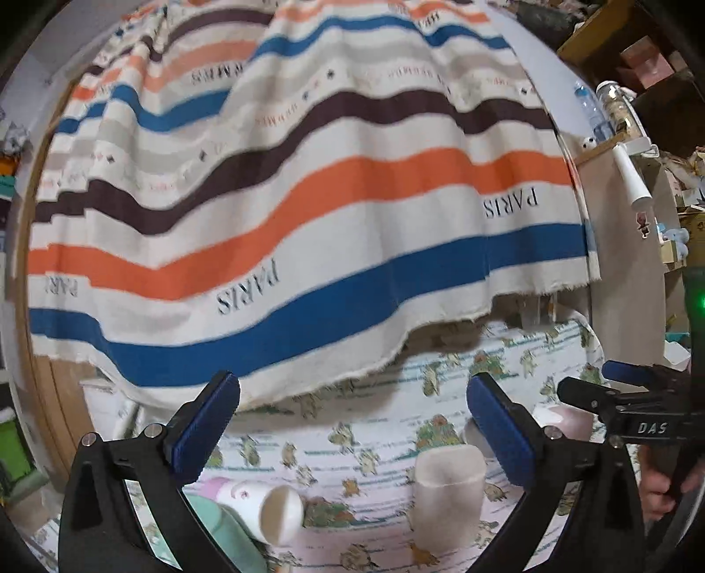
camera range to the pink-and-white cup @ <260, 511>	7.3 inches.
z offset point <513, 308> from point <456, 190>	8.8 inches.
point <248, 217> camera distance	14.7 inches.
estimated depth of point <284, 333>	11.8 inches.
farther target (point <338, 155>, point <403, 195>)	Point <403, 195>.
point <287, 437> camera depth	14.8 inches.
